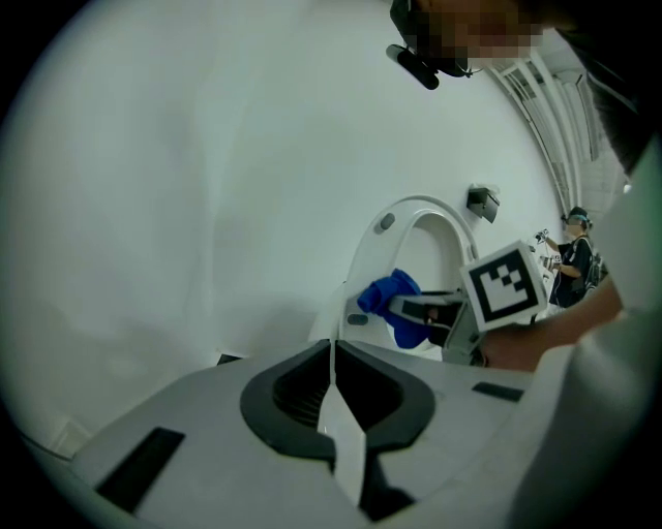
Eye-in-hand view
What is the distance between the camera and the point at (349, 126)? Approximately 17.7 in.
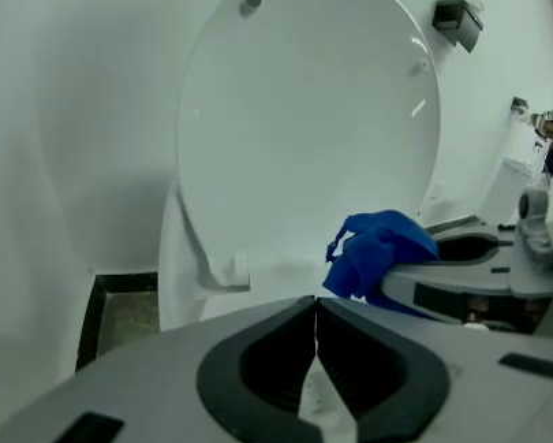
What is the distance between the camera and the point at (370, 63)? Approximately 8.2 in.
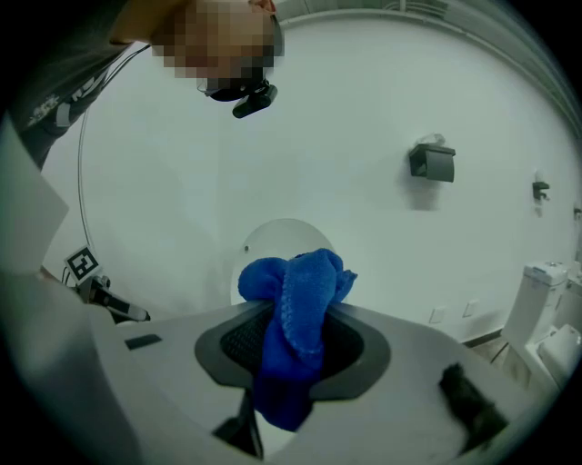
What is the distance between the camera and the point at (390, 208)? Approximately 19.5 in.
